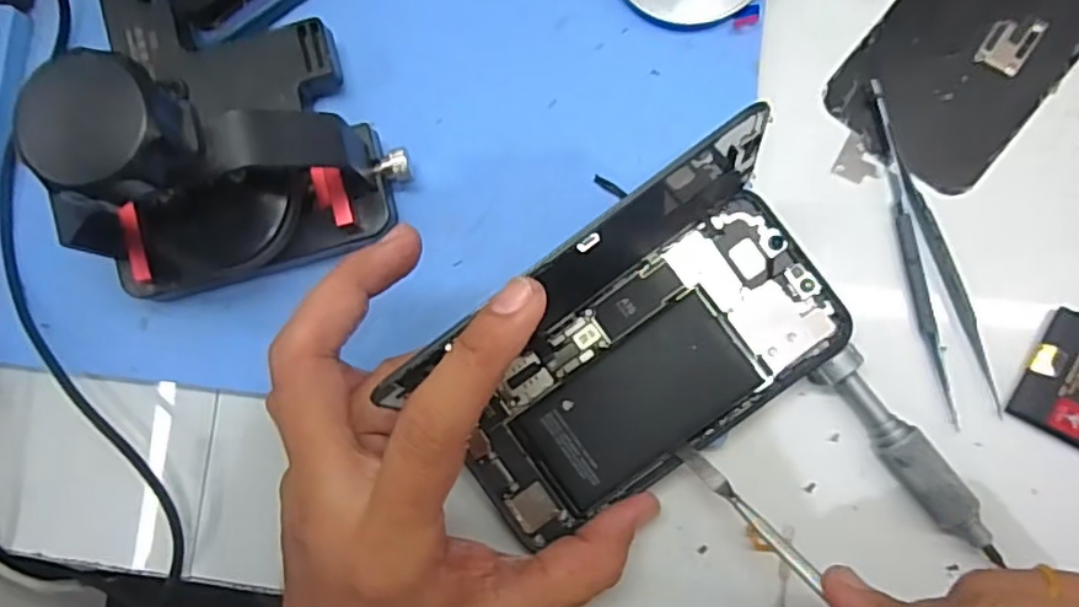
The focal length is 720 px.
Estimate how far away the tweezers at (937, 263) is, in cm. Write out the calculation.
Edge pixels: (868, 93), (1003, 411)
Real size parallel to the image plane ≈ 13.1 cm
Apparent size = √((1003 - 868)² + (411 - 93)²) = 345 px
Distance = focal length × real size / apparent size = 720 × 13.1 / 345 = 27.3 cm
